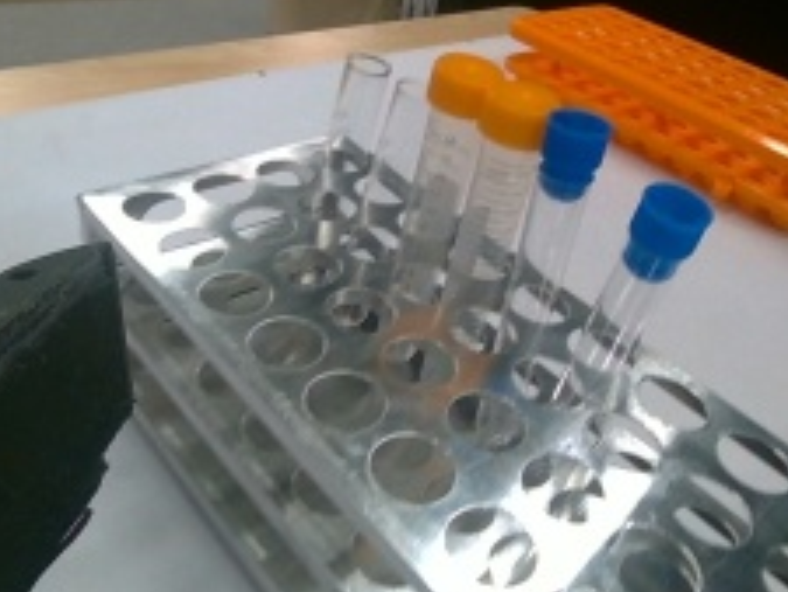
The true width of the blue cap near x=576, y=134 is 0.014 m.
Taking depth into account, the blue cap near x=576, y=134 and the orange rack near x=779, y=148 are 0.290 m apart.
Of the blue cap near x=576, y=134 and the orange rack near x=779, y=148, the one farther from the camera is the orange rack.
